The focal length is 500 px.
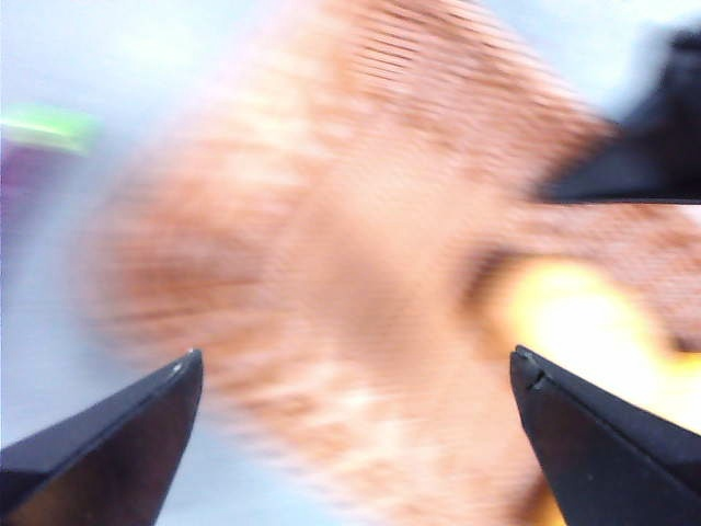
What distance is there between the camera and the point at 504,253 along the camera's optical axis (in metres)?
0.30

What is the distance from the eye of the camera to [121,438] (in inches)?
3.03

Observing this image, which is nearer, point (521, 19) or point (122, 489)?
point (122, 489)

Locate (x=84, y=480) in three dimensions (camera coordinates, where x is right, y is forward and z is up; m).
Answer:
(-0.033, 0.060, -0.026)

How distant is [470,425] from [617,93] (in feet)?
1.11

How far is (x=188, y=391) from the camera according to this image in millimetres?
101

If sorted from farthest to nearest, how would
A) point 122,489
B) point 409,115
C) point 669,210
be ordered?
point 669,210 > point 409,115 > point 122,489

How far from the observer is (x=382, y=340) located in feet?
0.92

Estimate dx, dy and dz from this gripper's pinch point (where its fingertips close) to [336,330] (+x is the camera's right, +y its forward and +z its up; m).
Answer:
(-0.012, 0.144, -0.010)

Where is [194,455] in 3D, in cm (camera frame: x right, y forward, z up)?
(-2.9, 8.9, -3.4)

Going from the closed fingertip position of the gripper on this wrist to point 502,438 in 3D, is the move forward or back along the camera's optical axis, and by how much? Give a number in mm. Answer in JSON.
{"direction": "back", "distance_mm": 34}

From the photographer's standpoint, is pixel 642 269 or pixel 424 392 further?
pixel 642 269

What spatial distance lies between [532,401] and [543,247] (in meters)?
0.22

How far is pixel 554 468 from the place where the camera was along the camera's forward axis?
0.262 feet

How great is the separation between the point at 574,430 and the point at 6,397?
0.29 metres

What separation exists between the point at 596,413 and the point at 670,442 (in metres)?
0.01

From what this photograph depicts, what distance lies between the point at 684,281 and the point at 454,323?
0.506 ft

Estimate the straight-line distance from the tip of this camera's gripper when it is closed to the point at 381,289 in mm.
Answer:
153

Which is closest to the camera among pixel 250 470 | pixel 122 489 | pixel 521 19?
pixel 122 489

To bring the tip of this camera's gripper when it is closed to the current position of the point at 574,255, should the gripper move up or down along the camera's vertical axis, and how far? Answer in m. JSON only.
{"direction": "up", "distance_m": 0.032}

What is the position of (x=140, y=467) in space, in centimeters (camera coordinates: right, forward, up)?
(-3.4, 7.7, -3.1)

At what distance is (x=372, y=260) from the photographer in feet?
0.94

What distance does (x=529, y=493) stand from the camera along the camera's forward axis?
89mm

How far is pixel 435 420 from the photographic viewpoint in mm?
279

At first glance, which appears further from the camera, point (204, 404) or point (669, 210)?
point (669, 210)

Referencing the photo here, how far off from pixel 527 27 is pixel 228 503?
365 millimetres

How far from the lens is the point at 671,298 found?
311mm
